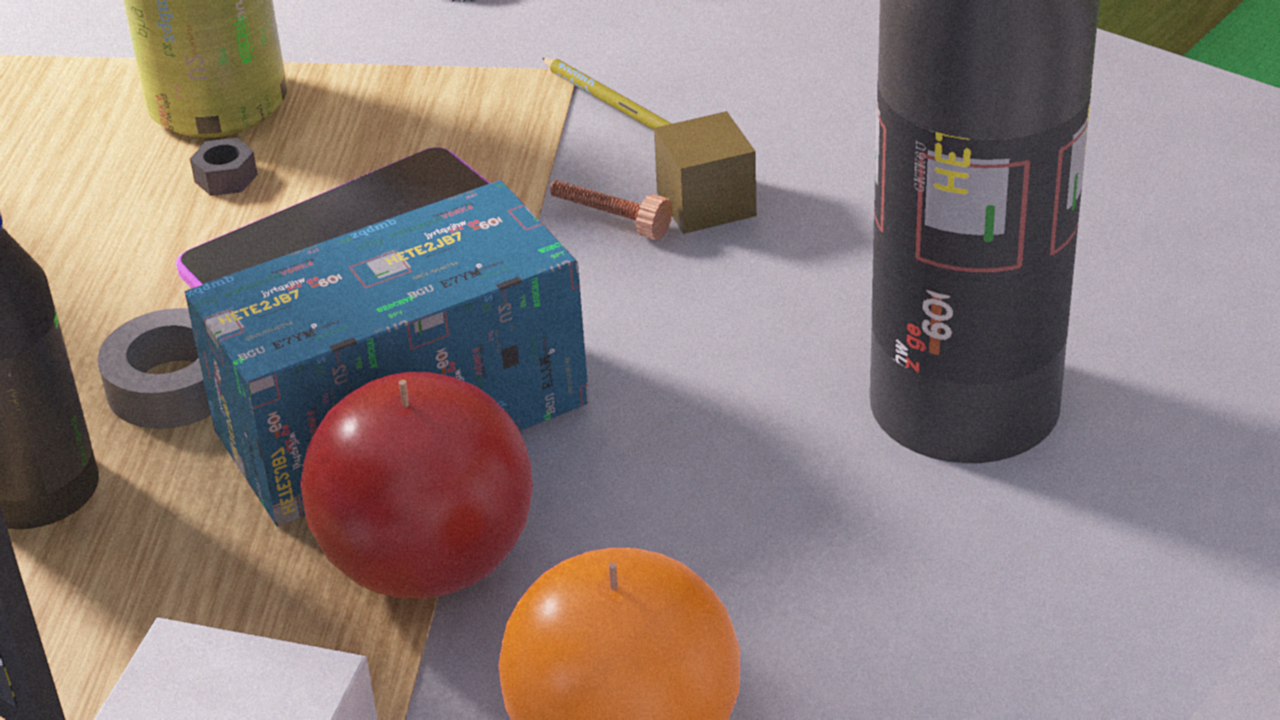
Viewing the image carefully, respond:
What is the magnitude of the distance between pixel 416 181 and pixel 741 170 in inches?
5.91

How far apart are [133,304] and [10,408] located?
15.1 cm

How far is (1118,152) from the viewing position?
1027 mm

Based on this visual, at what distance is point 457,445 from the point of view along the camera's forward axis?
0.78 meters

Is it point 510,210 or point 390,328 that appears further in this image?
point 510,210

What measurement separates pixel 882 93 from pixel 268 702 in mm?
300

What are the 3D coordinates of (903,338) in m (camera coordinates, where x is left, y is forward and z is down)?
(-0.099, 0.845, -0.008)

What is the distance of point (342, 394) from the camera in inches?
32.86

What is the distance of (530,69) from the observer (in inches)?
43.45

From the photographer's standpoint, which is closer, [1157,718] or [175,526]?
[1157,718]

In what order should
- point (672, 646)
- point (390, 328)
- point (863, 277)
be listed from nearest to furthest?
point (672, 646) < point (390, 328) < point (863, 277)

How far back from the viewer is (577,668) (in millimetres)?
706

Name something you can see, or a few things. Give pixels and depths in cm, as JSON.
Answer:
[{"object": "box", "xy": [388, 318], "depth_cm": 83.4}]

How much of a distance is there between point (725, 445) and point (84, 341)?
0.922ft

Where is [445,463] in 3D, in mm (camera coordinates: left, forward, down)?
(67, 775, 36)

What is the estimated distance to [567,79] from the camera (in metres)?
1.09

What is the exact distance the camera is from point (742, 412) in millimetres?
898

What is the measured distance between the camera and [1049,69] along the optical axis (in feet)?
2.49
